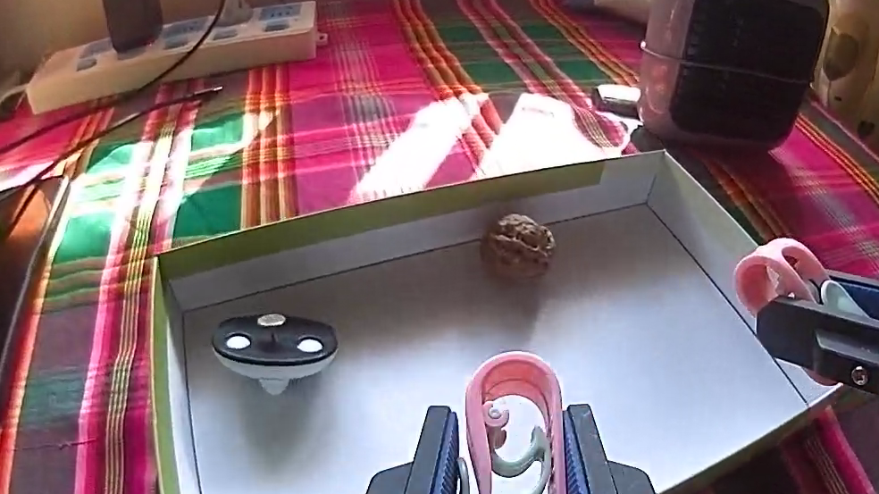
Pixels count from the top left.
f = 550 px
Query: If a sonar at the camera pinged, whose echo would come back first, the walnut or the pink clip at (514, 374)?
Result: the pink clip
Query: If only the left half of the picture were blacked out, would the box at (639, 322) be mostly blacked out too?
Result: no
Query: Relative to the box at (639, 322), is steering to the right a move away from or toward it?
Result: toward
